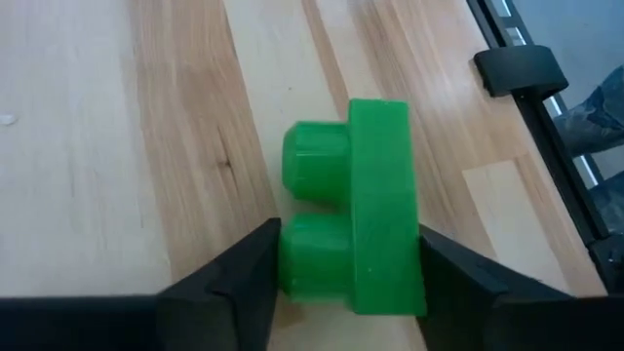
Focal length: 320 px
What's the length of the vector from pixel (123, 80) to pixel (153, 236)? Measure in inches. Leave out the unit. 2.0
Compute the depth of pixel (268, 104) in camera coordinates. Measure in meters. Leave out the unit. 0.114
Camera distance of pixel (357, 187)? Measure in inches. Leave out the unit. 3.5
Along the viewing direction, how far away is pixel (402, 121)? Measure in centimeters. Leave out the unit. 9.7
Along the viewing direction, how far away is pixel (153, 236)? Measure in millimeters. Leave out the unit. 92
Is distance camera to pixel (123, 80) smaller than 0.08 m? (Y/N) N
